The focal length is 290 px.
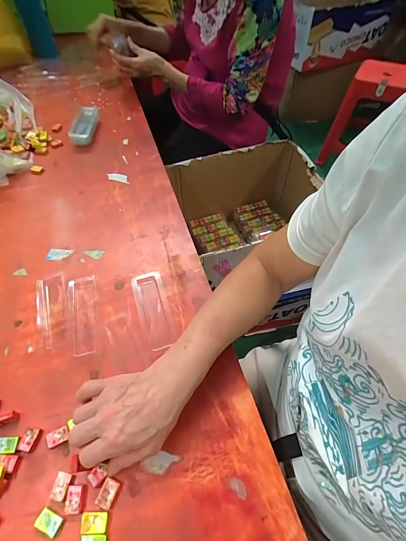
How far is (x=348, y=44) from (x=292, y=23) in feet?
4.45

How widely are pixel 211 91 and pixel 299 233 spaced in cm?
70.8

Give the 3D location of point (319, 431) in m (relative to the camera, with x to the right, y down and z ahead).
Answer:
(0.114, 0.158, 0.284)

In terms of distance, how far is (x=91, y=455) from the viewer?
29.1 centimetres

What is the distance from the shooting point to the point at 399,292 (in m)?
0.20

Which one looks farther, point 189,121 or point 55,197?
point 189,121

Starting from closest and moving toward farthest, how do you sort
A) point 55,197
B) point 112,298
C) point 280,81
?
point 112,298, point 55,197, point 280,81

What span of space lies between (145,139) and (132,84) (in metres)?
0.30

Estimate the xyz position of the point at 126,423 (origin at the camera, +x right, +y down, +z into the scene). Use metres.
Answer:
(-0.077, 0.155, 0.295)

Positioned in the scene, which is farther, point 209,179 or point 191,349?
point 209,179

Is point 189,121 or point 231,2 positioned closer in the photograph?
point 231,2

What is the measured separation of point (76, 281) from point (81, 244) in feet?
0.28

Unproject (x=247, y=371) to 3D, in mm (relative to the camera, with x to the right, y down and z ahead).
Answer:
(80, 184, 526)

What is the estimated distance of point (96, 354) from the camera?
40.6cm

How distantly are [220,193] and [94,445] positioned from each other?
0.87 m

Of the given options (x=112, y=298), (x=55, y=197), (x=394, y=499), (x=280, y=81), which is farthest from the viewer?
(x=280, y=81)

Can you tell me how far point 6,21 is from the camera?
898mm

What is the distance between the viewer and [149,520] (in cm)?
30.2

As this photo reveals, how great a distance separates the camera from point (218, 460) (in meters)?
0.33

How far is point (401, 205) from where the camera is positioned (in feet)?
0.69

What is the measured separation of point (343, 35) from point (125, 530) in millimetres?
2370

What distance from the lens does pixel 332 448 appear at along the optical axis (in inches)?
10.67

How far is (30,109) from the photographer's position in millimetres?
799
